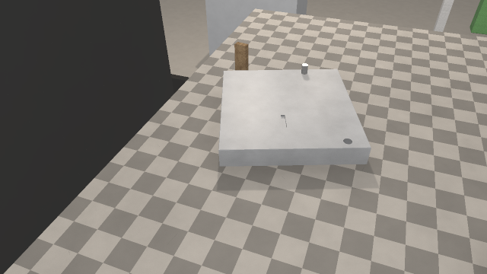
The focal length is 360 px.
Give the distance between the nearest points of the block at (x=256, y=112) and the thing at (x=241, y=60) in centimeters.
4
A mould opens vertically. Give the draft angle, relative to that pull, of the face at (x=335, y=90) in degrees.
90
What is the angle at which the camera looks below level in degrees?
40
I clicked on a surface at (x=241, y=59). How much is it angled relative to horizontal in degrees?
90
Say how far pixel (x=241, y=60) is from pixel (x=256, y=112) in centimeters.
18
